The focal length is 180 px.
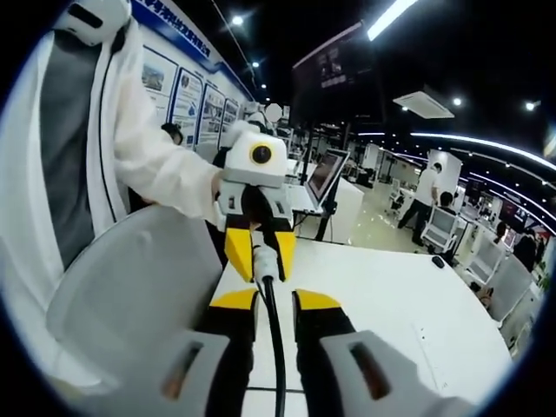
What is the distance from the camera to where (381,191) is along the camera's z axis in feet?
15.852

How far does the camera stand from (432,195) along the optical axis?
2.454 meters

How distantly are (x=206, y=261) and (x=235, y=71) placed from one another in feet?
12.136

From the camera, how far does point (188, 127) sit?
2063mm

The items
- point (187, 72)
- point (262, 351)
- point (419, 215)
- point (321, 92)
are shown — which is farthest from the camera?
point (419, 215)

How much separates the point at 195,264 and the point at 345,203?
192.1 centimetres

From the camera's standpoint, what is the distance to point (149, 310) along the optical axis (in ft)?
0.783

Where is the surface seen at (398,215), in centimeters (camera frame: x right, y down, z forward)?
(290.5, 15.2, 372.0)

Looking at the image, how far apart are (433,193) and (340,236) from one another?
84.40 inches

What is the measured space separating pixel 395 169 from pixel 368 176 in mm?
972

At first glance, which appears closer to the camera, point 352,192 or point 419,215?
point 352,192

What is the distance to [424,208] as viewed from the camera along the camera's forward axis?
2635mm

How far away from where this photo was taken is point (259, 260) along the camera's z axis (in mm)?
143

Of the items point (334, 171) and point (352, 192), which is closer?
point (334, 171)

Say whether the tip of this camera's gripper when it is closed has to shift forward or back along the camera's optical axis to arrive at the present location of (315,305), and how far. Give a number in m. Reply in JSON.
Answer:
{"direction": "back", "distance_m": 0.039}

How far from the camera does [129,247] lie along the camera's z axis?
0.237 metres

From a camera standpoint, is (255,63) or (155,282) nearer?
(155,282)

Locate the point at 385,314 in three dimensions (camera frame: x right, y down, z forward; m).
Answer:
(0.316, 0.308, 0.402)

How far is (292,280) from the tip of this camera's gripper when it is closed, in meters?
0.425

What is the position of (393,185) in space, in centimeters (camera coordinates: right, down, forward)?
(297.7, -61.5, 398.0)

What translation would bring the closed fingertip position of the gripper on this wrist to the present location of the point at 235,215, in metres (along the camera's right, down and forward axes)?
(-0.046, -0.056, 0.055)

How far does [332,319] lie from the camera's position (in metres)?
0.072

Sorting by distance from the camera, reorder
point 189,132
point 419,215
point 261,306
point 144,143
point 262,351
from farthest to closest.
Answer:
point 419,215 → point 189,132 → point 261,306 → point 262,351 → point 144,143

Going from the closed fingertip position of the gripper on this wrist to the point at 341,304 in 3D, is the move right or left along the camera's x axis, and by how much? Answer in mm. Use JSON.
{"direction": "right", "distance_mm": 178}

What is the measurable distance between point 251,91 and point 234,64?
1.442 meters

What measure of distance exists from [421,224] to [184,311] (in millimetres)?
3744

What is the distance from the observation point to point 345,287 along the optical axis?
1.695ft
